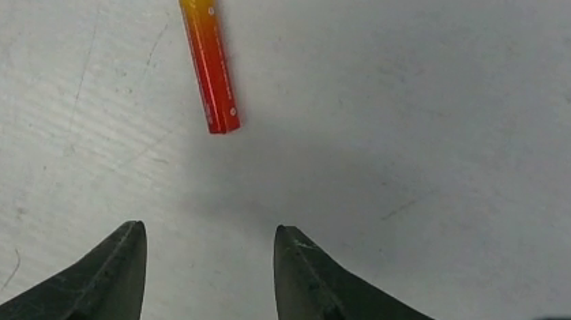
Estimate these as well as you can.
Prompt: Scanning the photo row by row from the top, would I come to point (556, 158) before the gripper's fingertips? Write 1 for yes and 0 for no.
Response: 1

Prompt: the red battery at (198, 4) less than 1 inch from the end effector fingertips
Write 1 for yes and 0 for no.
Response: 0

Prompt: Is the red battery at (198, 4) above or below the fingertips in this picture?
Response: above

